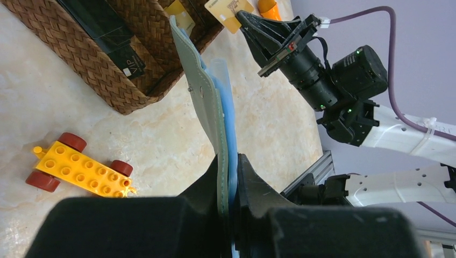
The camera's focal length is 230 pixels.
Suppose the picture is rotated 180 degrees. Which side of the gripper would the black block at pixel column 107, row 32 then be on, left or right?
right
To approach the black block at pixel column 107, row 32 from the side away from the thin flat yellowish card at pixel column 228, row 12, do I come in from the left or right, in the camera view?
left
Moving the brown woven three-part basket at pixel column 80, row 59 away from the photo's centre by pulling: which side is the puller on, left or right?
left
